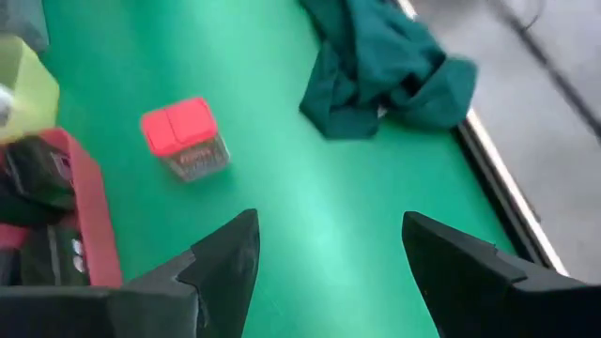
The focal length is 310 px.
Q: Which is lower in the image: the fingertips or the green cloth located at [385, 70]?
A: the fingertips
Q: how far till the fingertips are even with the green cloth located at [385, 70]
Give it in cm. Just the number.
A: 28.2
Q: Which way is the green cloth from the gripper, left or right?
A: right
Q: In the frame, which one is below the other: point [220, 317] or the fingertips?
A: point [220, 317]
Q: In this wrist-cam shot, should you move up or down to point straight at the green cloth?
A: up
